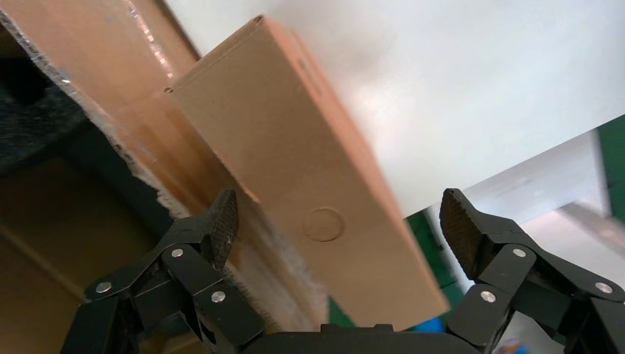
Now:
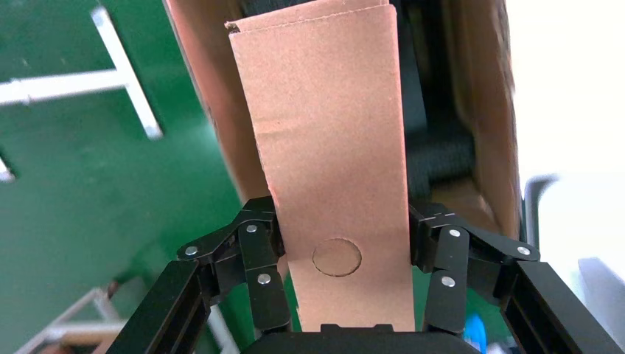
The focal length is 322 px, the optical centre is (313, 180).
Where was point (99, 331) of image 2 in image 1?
out of view
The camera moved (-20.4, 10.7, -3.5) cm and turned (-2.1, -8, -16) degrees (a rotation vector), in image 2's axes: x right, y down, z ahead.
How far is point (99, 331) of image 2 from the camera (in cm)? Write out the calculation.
Match in image 1: out of view, so can't triangulate
Depth ~ 134.3 cm
